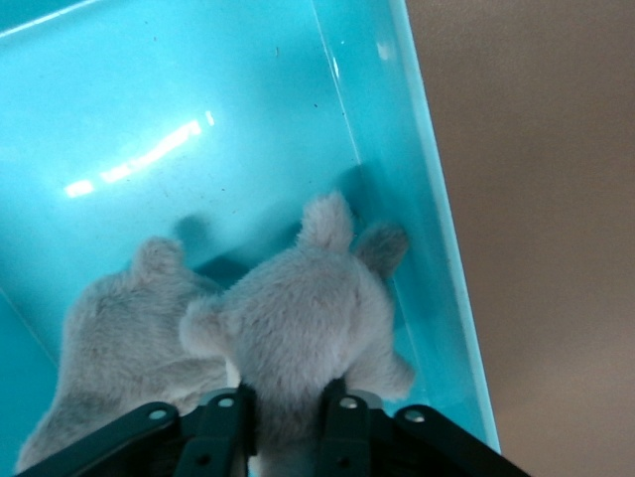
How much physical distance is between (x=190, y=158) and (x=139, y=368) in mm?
105

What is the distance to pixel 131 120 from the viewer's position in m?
0.193

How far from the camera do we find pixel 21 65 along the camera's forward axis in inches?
7.12

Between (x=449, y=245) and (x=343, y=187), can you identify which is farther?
(x=343, y=187)

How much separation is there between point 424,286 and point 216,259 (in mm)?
117

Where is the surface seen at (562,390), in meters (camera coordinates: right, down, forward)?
(0.177, 0.108, 0.279)

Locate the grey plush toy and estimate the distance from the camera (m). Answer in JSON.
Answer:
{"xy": [298, 329], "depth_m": 0.130}

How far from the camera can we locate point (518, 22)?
7.50 inches

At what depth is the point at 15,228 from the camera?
0.208 m

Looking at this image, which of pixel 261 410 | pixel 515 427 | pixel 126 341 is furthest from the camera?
pixel 515 427

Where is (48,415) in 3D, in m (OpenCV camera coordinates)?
(-0.109, 0.069, 0.153)

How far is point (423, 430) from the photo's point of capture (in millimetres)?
105

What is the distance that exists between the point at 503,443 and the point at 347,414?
0.248 meters

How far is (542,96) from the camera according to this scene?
204mm

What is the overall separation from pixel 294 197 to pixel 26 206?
144mm

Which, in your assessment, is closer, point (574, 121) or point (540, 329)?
point (574, 121)

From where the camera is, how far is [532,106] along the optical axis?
206mm

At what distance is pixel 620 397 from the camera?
28.5cm
